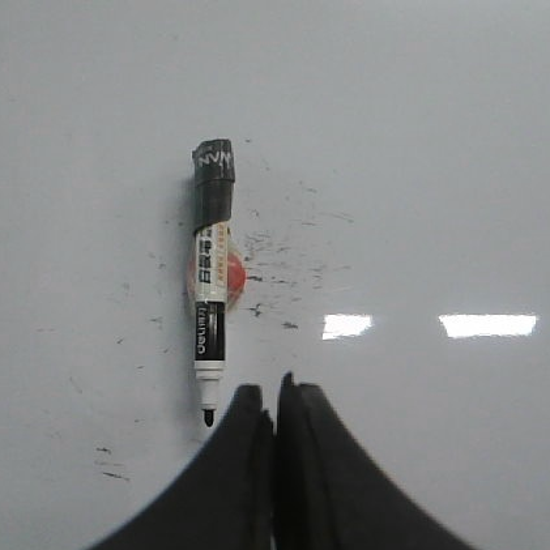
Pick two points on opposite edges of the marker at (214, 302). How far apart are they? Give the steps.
Physical size ≈ 13.0 cm
Endpoints: (213, 140), (215, 408)
Size in the image = sqrt((215 - 213)^2 + (408 - 140)^2) = 268 px
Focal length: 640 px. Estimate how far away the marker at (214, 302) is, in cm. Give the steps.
Depth = focal length * physical size / size in the image = 640 * 13.0 / 268 = 31.0 cm
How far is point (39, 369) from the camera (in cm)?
32.7
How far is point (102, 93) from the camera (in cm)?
34.4
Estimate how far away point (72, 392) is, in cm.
32.6
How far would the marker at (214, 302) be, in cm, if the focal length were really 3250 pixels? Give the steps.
Depth = focal length * physical size / size in the image = 3250 * 13.0 / 268 = 157.6 cm
